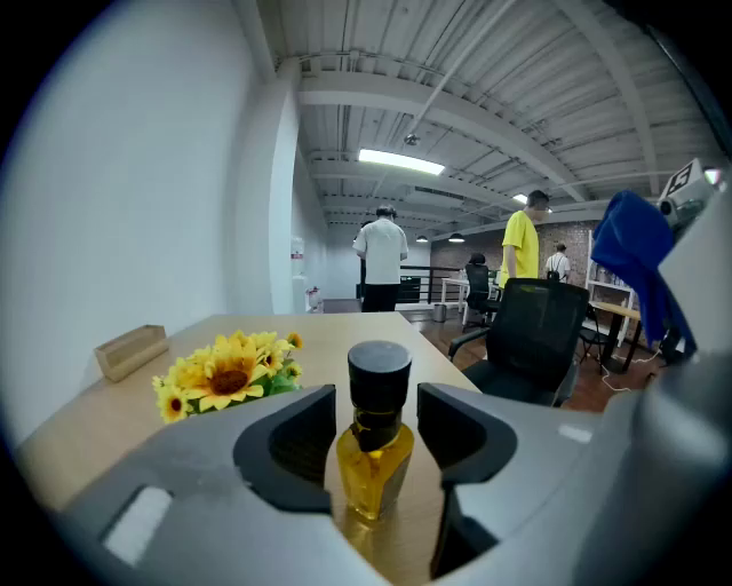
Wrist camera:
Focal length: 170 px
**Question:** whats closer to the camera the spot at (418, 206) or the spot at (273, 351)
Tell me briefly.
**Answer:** Closer: the spot at (273, 351)

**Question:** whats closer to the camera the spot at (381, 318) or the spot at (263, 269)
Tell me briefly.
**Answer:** Closer: the spot at (381, 318)

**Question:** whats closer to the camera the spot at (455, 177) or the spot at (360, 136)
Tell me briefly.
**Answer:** Closer: the spot at (360, 136)

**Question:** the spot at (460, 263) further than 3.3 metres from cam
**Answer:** yep

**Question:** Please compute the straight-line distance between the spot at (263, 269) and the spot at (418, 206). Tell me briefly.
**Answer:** Straight line: 4.9 metres.

